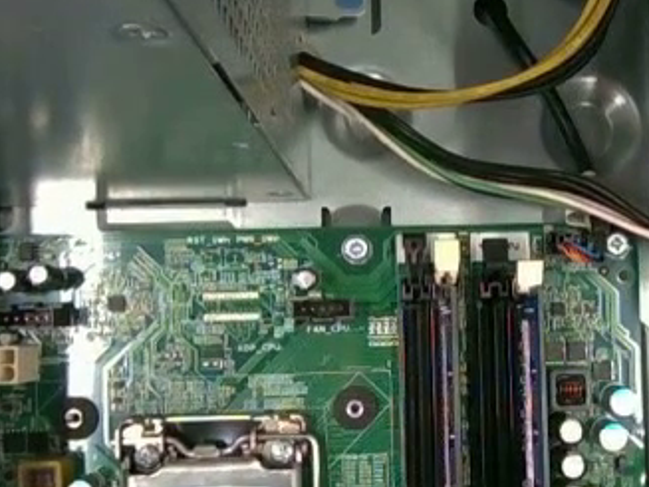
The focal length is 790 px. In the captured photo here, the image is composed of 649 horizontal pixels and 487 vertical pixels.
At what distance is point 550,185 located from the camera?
21.2 cm

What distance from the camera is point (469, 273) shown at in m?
0.210

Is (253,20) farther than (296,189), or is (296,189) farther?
(296,189)

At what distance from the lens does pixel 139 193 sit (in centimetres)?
22.0

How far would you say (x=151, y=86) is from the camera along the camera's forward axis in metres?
0.115

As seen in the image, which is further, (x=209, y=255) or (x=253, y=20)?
(x=209, y=255)

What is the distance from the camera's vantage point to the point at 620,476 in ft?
0.658

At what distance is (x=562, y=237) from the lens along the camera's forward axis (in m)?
0.207

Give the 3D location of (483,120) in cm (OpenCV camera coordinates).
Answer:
(4.7, -3.6, 22.9)

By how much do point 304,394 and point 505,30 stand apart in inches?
4.68

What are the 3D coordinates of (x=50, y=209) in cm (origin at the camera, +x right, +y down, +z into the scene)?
(-7.5, -0.9, 23.3)

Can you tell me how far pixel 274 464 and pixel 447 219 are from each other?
0.083 m

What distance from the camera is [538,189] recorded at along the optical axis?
0.211 metres

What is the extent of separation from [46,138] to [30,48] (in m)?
0.052

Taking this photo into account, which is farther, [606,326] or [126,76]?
[606,326]

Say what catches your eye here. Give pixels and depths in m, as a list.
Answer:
- green motherboard (231, 301): 0.220 m

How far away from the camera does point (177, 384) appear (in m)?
0.219

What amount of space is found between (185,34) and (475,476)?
15.0cm
